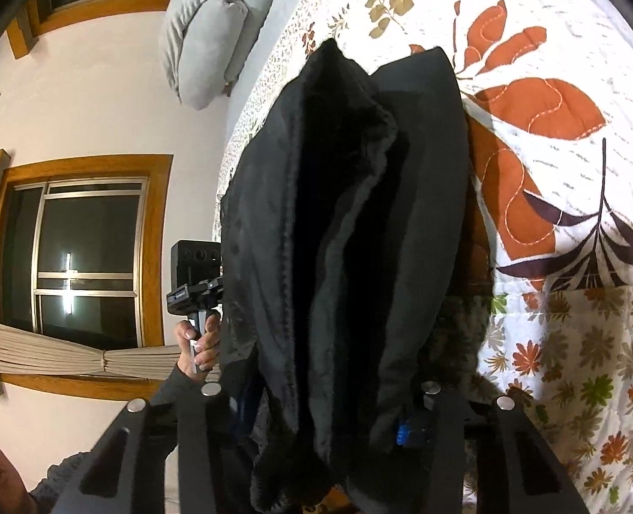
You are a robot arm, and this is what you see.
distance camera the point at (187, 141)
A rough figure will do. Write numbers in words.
One hundred sixty-one centimetres

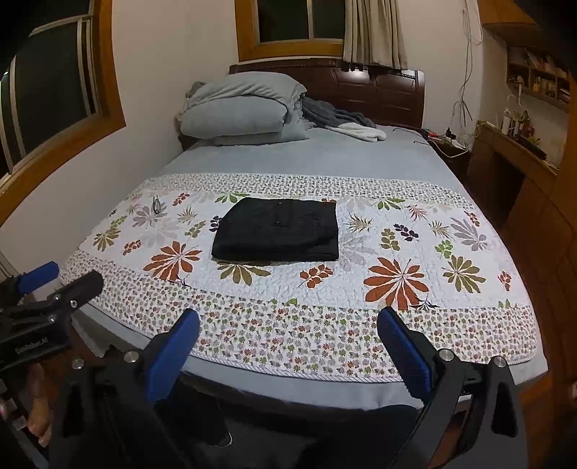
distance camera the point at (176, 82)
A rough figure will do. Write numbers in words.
One hundred fifty centimetres

